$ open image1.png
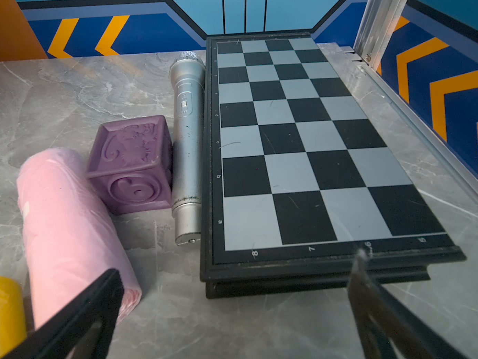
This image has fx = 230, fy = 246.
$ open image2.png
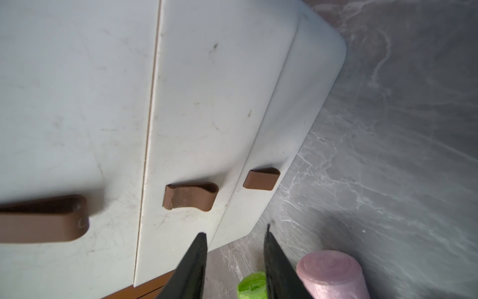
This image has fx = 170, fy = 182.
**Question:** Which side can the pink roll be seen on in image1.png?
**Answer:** left

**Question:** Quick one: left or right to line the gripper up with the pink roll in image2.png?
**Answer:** right

